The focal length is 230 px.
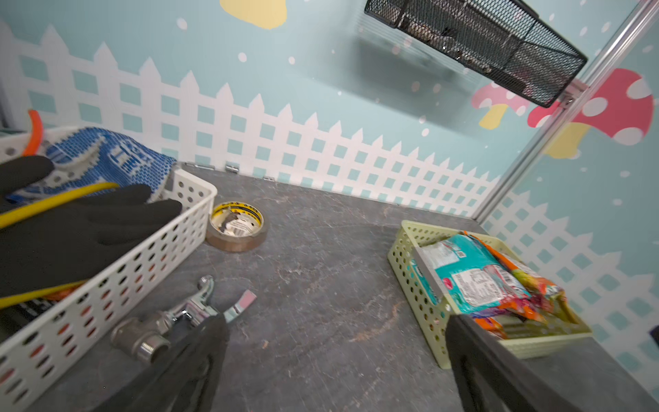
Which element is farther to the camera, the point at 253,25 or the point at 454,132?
the point at 454,132

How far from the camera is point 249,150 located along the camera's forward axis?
0.523m

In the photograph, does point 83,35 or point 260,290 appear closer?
point 260,290

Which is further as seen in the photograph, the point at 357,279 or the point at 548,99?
the point at 548,99

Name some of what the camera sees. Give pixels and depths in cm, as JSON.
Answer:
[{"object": "white tool basket", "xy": [143, 263], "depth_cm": 22.5}]

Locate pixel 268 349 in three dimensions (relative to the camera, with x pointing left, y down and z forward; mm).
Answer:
(72, 158, 259)

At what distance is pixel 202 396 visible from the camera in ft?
0.267

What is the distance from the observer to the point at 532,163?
73.1 cm

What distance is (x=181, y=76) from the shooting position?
16.47 inches

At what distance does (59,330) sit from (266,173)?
42.6cm

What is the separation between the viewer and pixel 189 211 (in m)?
0.261

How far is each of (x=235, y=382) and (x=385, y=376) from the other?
6.84 inches

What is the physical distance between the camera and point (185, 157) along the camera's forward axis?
0.496 meters

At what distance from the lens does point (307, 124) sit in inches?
20.60

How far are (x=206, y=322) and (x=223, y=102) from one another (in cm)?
46.6

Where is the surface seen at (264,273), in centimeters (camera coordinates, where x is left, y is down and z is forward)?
(9.8, 10.0, 33.3)

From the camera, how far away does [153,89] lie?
0.418 m

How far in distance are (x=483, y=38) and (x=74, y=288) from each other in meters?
0.703
